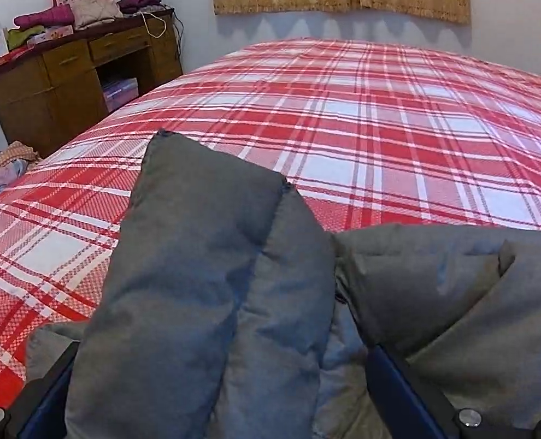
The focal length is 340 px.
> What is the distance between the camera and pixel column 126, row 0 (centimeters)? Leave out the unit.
159.1
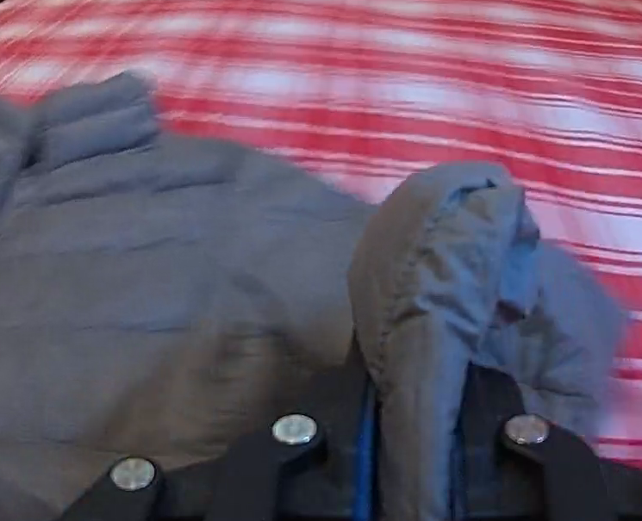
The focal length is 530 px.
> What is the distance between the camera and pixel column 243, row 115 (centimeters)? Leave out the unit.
47.2
